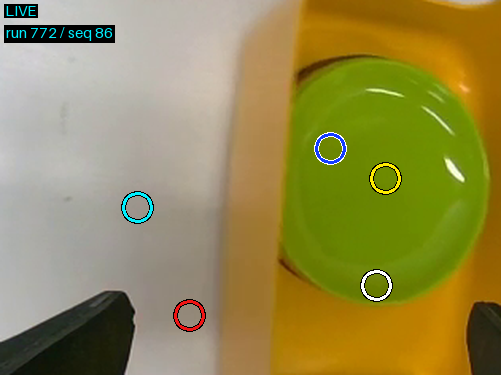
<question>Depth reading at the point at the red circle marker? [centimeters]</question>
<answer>Approx. 38.5 cm.</answer>
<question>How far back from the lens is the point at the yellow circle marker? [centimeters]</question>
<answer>Approx. 38.2 cm.</answer>
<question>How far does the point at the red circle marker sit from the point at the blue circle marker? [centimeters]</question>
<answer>Approx. 13.3 cm.</answer>
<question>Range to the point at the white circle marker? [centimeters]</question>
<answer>Approx. 37.8 cm.</answer>
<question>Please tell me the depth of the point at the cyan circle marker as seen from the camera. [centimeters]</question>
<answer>Approx. 37.2 cm.</answer>
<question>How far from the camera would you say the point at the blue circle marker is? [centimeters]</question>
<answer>Approx. 37.0 cm.</answer>
